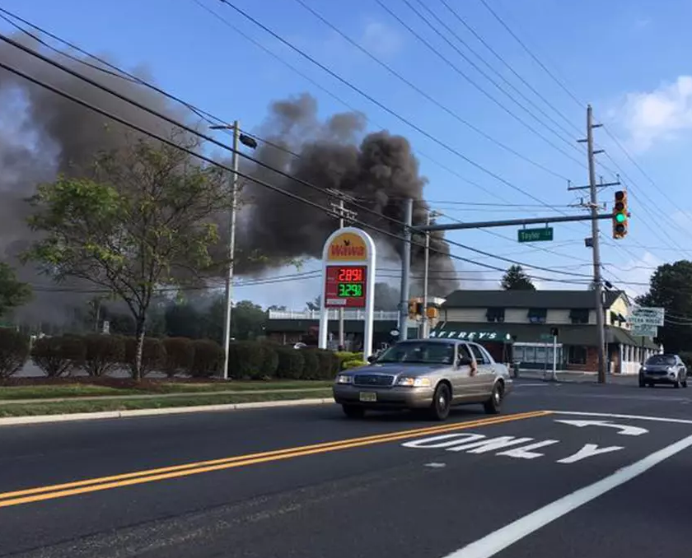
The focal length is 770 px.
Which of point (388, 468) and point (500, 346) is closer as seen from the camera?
point (388, 468)

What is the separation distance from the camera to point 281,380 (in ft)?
82.2

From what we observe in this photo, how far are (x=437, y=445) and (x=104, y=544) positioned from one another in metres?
5.79

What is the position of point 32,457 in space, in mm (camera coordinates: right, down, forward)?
(-3426, 1951, 8471)

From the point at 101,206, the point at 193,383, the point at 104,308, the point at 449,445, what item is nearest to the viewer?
the point at 449,445

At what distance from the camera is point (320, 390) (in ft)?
67.3

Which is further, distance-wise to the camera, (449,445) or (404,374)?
(404,374)

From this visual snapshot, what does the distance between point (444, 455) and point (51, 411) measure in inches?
278

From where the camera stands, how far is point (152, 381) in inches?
799

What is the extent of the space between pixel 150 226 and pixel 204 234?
138 centimetres

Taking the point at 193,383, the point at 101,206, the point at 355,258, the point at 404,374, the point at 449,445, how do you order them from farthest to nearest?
the point at 355,258, the point at 193,383, the point at 101,206, the point at 404,374, the point at 449,445

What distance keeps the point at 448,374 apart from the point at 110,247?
30.6ft

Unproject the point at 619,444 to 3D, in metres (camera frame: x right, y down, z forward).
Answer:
(3.88, 2.36, 10.86)

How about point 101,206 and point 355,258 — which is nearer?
point 101,206

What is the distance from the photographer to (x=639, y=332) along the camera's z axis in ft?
209

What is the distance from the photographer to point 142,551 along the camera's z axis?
4.80 meters

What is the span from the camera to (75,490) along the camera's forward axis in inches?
260

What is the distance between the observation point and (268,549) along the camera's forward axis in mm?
4939

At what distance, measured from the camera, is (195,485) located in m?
6.89

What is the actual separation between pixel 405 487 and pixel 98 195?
1247cm

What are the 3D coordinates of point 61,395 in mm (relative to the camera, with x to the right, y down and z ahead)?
(-5726, 2348, 15596)

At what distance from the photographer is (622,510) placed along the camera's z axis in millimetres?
6401

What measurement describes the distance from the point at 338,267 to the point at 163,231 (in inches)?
440
